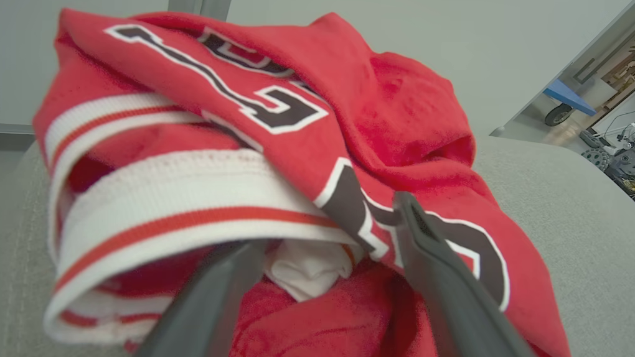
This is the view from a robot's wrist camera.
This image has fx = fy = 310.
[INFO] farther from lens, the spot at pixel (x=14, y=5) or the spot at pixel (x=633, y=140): the spot at pixel (x=633, y=140)
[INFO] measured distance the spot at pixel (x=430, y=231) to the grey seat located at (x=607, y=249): 448 mm
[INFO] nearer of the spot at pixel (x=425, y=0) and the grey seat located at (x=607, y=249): the grey seat located at (x=607, y=249)
